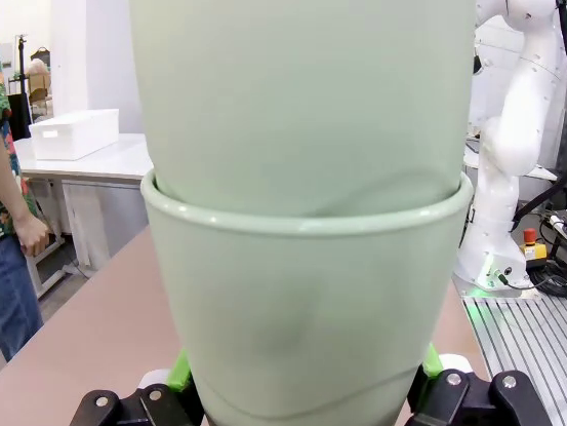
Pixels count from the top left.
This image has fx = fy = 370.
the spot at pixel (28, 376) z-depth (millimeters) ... 345
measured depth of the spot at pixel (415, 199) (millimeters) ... 67
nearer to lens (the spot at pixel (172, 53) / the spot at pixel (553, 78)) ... spot at pixel (172, 53)
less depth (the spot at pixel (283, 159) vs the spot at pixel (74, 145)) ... spot at pixel (283, 159)
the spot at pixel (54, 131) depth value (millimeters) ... 1232
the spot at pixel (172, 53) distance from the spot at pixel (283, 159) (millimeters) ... 27
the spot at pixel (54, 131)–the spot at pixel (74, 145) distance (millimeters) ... 110
